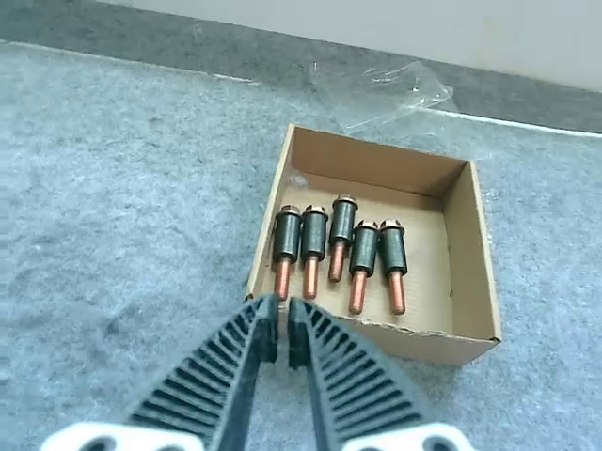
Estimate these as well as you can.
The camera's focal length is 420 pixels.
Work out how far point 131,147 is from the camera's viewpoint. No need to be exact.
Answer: 35 cm
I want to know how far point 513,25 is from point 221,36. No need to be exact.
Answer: 32 cm
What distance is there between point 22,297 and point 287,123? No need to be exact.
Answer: 25 cm
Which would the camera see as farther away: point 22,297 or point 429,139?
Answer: point 429,139
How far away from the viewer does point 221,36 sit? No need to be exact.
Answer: 45 cm
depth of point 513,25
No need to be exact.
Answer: 47 cm
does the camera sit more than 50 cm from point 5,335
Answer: no
